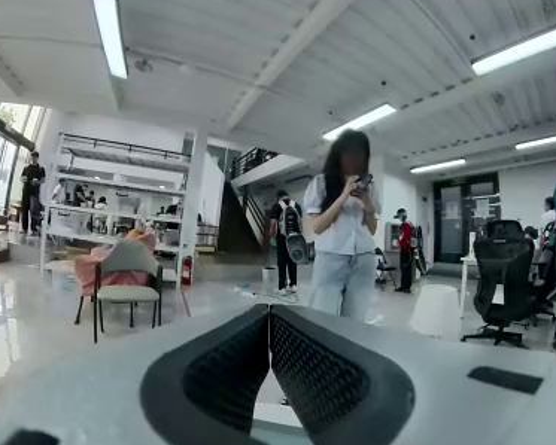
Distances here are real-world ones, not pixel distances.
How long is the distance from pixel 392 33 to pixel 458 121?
2323 mm

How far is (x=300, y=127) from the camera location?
12.544ft

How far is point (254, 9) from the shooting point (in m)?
1.472

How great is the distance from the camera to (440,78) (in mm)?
2078

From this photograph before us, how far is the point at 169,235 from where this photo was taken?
3173 mm

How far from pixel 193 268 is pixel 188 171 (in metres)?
1.569

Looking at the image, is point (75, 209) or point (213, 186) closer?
point (75, 209)

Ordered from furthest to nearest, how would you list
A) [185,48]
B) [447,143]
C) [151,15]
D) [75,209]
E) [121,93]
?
1. [447,143]
2. [121,93]
3. [75,209]
4. [185,48]
5. [151,15]

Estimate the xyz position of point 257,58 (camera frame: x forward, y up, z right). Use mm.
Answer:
(2151, 1865, -223)

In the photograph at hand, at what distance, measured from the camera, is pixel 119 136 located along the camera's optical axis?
5946 mm

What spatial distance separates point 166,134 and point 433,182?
8.159 meters

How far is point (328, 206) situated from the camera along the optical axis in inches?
50.15

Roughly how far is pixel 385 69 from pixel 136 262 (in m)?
3.276

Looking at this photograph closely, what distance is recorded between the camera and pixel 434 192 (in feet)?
17.259

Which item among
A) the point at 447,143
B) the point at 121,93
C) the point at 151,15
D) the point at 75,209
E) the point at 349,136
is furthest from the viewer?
the point at 447,143

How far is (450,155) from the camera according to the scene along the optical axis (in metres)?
3.981

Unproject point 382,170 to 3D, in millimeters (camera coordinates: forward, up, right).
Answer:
(4556, 1094, 2275)

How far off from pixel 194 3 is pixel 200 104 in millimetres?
1916

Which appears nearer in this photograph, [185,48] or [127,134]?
[185,48]

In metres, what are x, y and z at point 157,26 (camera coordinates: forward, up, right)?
(1.562, 1.953, -1.206)

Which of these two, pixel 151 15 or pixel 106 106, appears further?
pixel 106 106

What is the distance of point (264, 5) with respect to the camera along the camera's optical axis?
1423mm

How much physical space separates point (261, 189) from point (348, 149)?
480.3 centimetres
